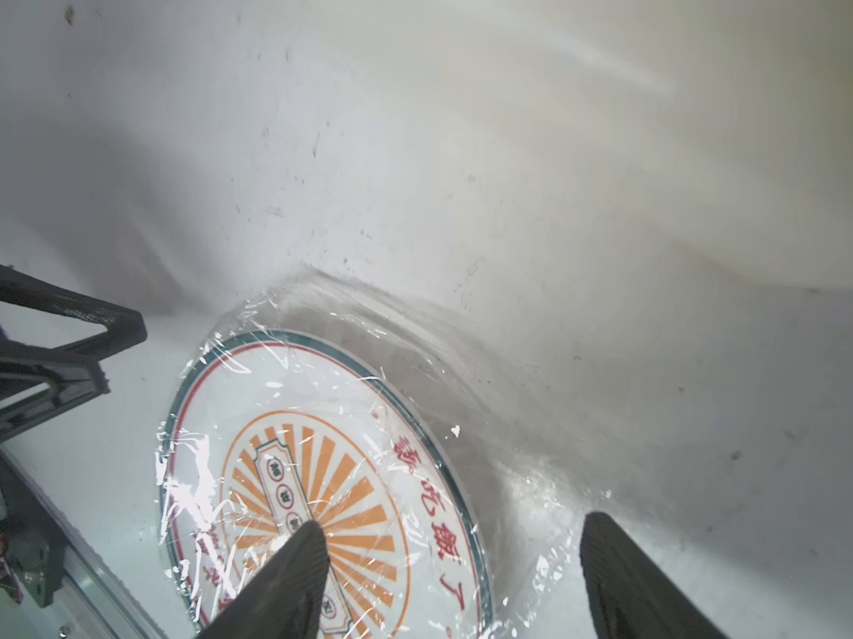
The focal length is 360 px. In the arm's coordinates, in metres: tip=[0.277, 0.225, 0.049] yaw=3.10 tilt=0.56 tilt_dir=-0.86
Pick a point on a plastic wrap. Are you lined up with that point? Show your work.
Plastic wrap: at (531, 480)
Where the gripper would land: (455, 466)
Error right in the image: about 0.026 m
Error up in the image: about -0.002 m
Image right, in the arm's axes = (cos(yaw), sin(yaw)) = (cos(3.10), sin(3.10)) = (-0.999, 0.042)
Image up, in the arm's axes = (-sin(yaw), cos(yaw)) = (-0.042, -0.999)
Move = error right * image right + error up * image up = 0.026 * (-0.999, 0.042) + (-0.002) * (-0.042, -0.999) = (-0.026, 0.003) m
New position = tip + move = (0.277, 0.225) + (-0.026, 0.003) = (0.251, 0.228) m
Distance to move = sqrt((-0.026)^2 + 0.003^2) = 0.026 m
Lined up (within 0.02 m)? 0.026 >= 0.02, so no
